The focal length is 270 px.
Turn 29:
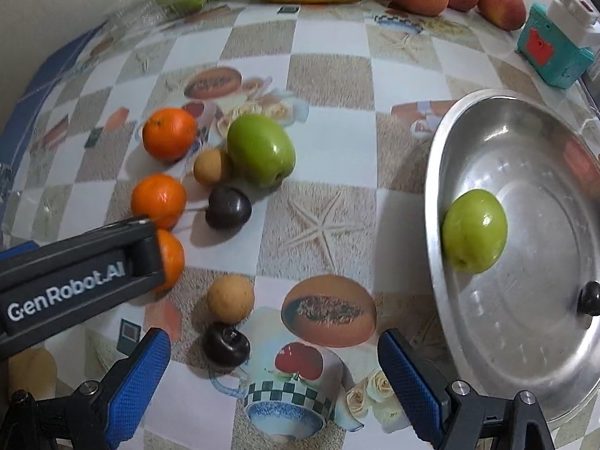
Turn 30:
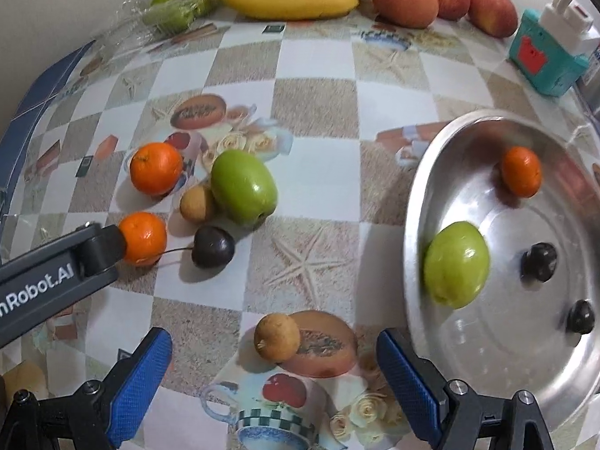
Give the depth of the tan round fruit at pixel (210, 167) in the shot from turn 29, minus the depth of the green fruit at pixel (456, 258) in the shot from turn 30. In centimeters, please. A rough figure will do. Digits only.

4

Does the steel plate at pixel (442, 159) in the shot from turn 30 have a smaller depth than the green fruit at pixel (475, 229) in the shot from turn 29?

no

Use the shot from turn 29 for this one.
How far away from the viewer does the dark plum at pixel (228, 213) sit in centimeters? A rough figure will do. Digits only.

15

